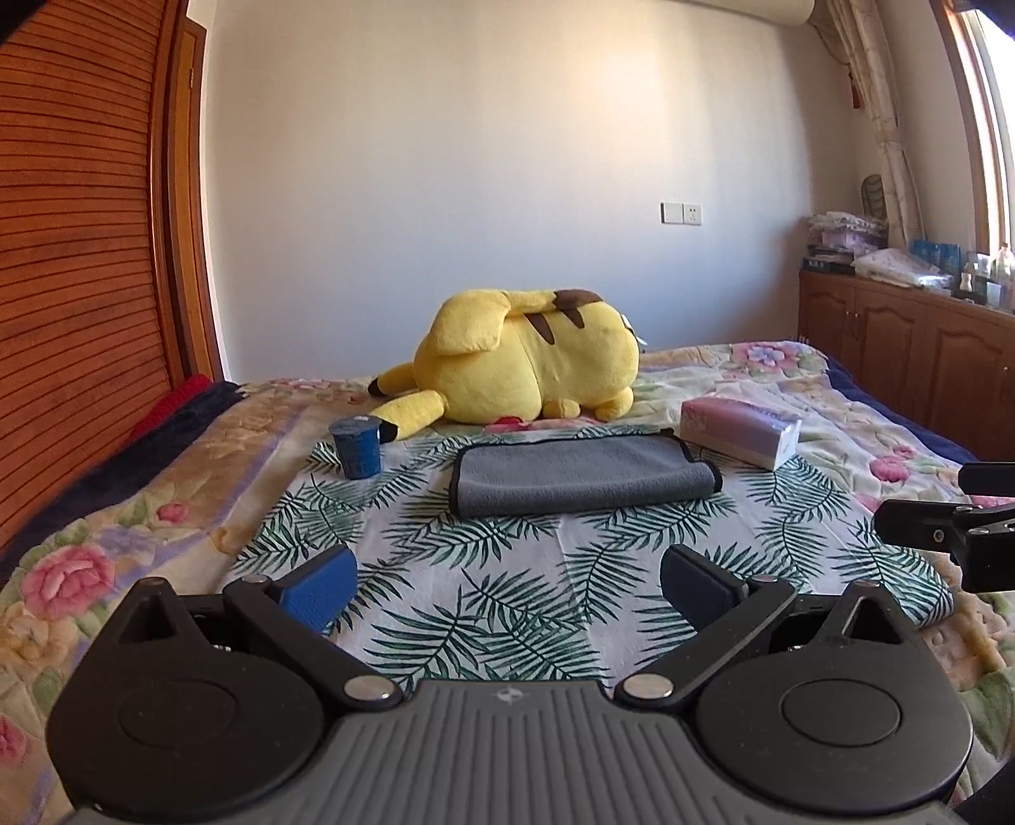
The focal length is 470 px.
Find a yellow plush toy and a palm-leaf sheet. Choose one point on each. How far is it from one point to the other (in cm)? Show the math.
Yellow plush toy: pixel (533, 369), depth ≈ 77.5 cm
Palm-leaf sheet: pixel (508, 603), depth ≈ 35.9 cm
Difference across the image ≈ 24.9 cm
Depth difference = 77.5 − 35.9 = 41.6 cm
Straight-line distance = √(difference across the image² + depth difference²) = √(24.9² + 41.6²) = 48.5 cm
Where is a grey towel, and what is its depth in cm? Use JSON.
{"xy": [581, 476], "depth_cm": 53.3}
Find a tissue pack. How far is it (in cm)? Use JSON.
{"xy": [739, 432], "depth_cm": 56.2}
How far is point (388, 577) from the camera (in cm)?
38.0
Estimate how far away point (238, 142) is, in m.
1.40
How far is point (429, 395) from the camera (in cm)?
74.1
